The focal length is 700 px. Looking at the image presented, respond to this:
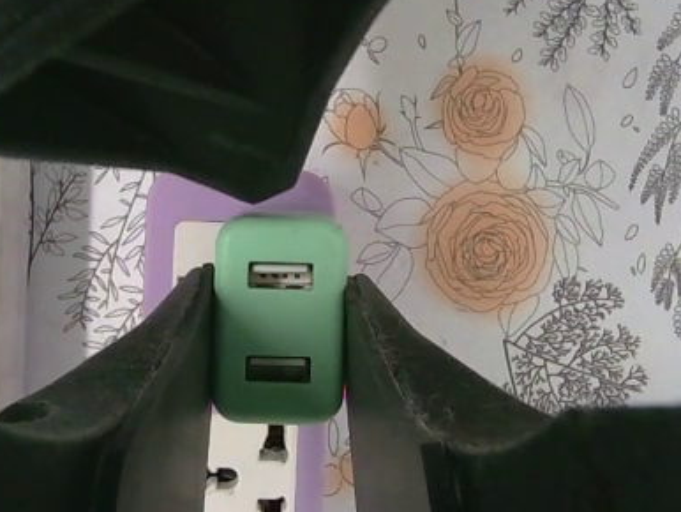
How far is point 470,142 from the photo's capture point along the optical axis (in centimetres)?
21.4

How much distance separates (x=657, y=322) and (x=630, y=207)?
0.04 m

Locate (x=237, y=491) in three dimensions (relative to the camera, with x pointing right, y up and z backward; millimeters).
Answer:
(-27, -61, -183)

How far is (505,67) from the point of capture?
21.3 cm

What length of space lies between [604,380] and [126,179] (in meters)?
0.16

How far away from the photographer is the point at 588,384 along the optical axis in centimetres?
22.6

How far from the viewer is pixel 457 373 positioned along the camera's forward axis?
9.3cm

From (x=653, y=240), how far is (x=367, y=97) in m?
0.10

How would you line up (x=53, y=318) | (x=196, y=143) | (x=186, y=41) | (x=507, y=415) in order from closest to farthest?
(x=507, y=415), (x=186, y=41), (x=196, y=143), (x=53, y=318)

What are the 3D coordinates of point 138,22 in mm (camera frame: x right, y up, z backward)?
(-28, 32, -91)

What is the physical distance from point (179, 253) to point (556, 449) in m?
0.15

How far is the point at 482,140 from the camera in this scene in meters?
0.21

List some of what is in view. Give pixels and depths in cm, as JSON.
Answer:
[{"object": "green plug", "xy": [281, 369], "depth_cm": 13.4}]

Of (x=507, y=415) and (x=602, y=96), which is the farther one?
(x=602, y=96)

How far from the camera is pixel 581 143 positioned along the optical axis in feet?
0.72

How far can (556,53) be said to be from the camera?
215mm

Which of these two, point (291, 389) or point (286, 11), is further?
point (291, 389)

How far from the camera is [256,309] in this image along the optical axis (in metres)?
0.13
